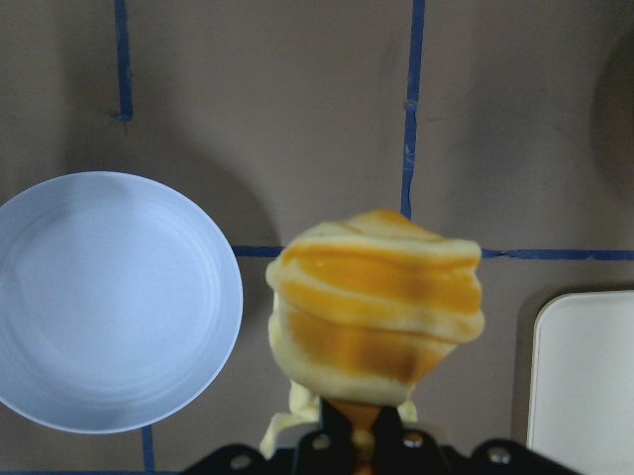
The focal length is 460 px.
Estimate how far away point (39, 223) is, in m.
0.400
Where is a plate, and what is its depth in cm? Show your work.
Position in the image: (110, 298)
Edge pixels: (121, 173), (121, 431)
Span in the image = 431 - 173 = 258 px
Real span: about 21.7 cm
Distance from the camera = focal length * real span / span in the image = 460 * 21.7 / 258 = 38.7 cm
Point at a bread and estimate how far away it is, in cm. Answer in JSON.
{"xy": [377, 316], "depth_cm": 13.6}
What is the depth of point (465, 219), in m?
0.418
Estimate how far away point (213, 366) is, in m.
0.387
